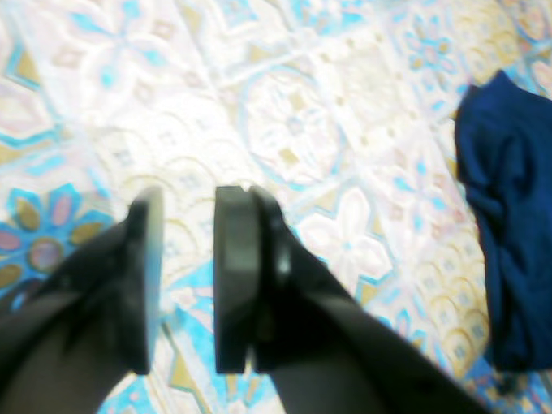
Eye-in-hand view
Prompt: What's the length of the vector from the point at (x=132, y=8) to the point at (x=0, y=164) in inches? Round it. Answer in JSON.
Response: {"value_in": 5}

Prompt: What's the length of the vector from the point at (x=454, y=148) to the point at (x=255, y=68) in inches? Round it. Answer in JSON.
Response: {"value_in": 8}

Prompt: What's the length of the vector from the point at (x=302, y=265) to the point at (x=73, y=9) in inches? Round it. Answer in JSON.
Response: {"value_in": 9}

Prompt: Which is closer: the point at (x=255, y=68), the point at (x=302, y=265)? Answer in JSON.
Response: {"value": "point at (x=302, y=265)"}

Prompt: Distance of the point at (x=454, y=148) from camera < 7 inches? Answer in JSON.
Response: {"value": false}

